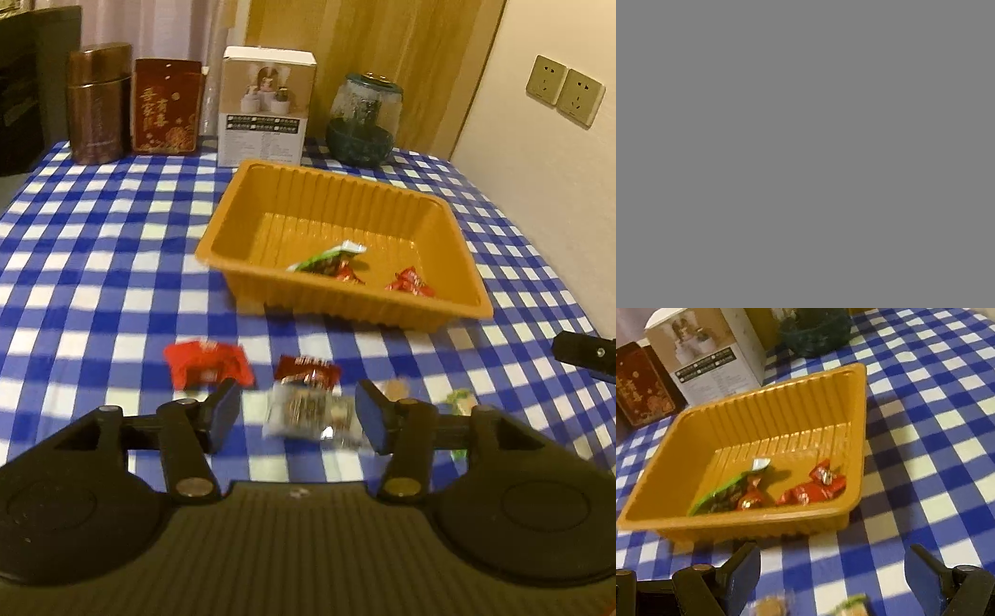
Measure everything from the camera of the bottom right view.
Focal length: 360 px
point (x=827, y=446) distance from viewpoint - 432 mm
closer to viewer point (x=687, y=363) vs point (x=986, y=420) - Point (x=986, y=420)
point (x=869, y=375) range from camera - 516 mm
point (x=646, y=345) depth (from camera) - 589 mm
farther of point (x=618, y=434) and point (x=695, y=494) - Point (x=618, y=434)
